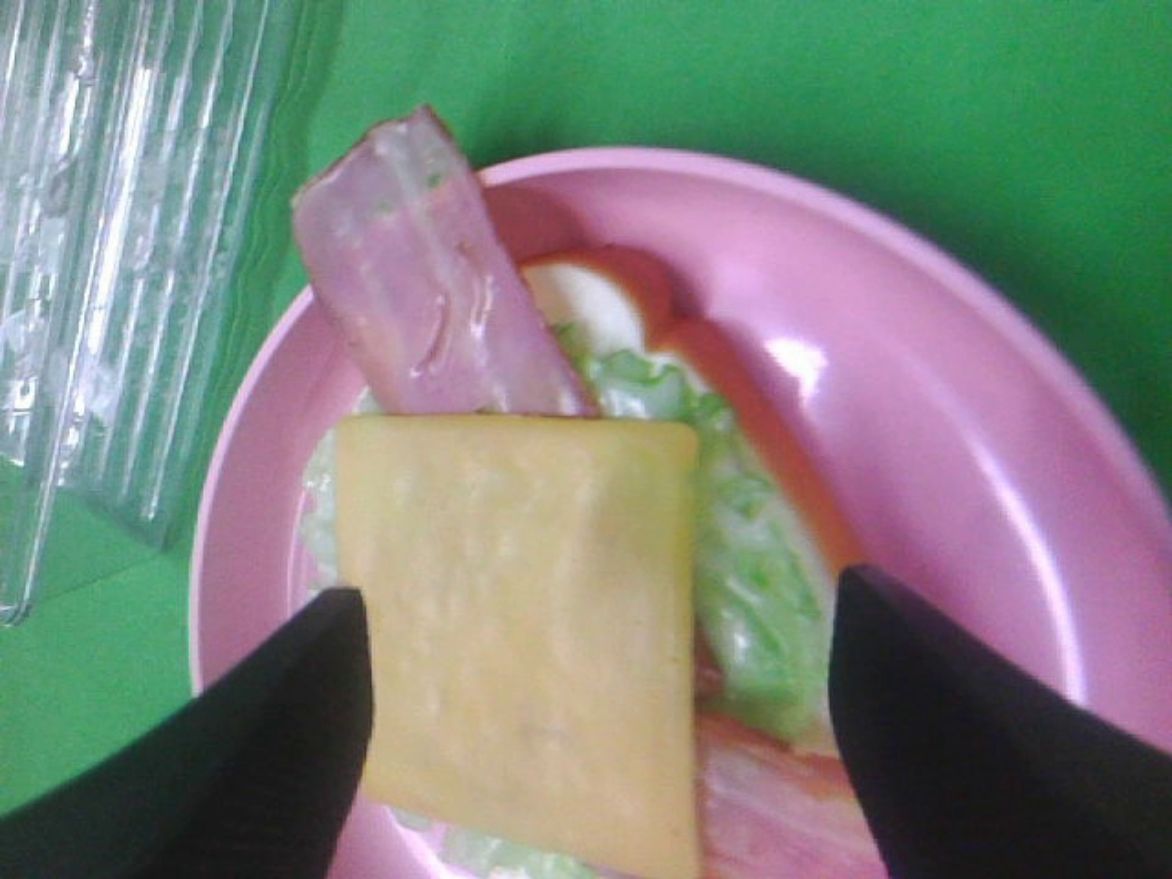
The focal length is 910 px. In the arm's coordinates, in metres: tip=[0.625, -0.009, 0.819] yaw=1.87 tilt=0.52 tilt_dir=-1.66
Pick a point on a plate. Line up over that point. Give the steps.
Plate: pixel (982, 475)
Going straight down, the gripper lands at: (700, 547)
Gap right in the picture ≈ 0.043 m
Gap up in the picture ≈ 0.013 m
Picture right, in the arm's axes = (cos(yaw), sin(yaw)) = (cos(1.87), sin(1.87)) = (-0.295, 0.956)
Picture up, in the arm's axes = (-sin(yaw), cos(yaw)) = (-0.956, -0.295)
Move = gap right · picture right + gap up · picture up = 0.043 · (-0.295, 0.956) + 0.013 · (-0.956, -0.295) = (-0.025, 0.037) m
New position = tip + move = (0.625, -0.009) + (-0.025, 0.037) = (0.600, 0.028) m
Distance to move = √((-0.025)² + 0.037²) = 0.045 m
Lined up before the move (within 0.02 m)? 0.045 ≥ 0.02, so no
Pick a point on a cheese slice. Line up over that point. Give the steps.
Cheese slice: pixel (515, 548)
Going straight down, the gripper lands at: (700, 547)
Gap right in the picture ≈ -0.037 m
Gap up in the picture ≈ -0.005 m
Picture right, in the arm's axes = (cos(yaw), sin(yaw)) = (cos(1.87), sin(1.87)) = (-0.295, 0.956)
Picture up, in the arm's axes = (-sin(yaw), cos(yaw)) = (-0.956, -0.295)
Move = gap right · picture right + gap up · picture up = -0.037 · (-0.295, 0.956) + (-0.005) · (-0.956, -0.295) = (0.016, -0.034) m
New position = tip + move = (0.625, -0.009) + (0.016, -0.034) = (0.641, -0.043) m
Distance to move = √(0.016² + (-0.034)²) = 0.038 m
Lined up before the move (within 0.02 m)? 0.038 ≥ 0.02, so no
